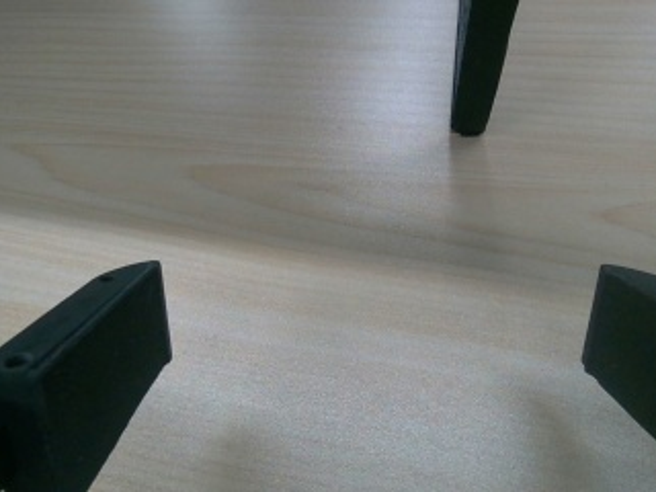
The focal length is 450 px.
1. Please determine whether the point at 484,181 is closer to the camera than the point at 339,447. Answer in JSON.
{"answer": false}
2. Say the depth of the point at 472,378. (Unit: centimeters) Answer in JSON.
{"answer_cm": 14.1}
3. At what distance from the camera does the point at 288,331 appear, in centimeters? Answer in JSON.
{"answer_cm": 15.7}
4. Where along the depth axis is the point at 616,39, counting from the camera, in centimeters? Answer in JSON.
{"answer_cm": 24.6}
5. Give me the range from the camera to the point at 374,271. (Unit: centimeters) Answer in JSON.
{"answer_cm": 16.9}
